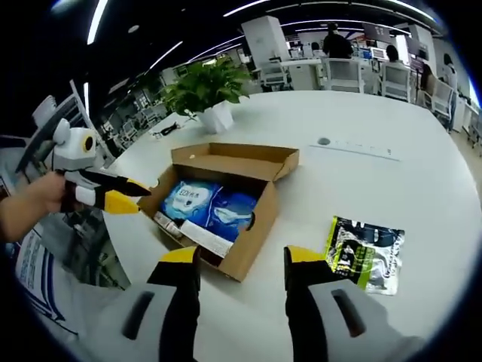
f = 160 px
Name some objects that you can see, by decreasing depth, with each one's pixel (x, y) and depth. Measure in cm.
white office chair: [148, 115]; 457.6 cm
white office chair: [273, 74]; 265.7 cm
white office chair: [343, 75]; 131.4 cm
green potted plant: [204, 91]; 48.7 cm
blue wipes package: [190, 200]; 34.5 cm
blue wipes package: [230, 213]; 27.9 cm
brown cardboard box: [270, 222]; 27.6 cm

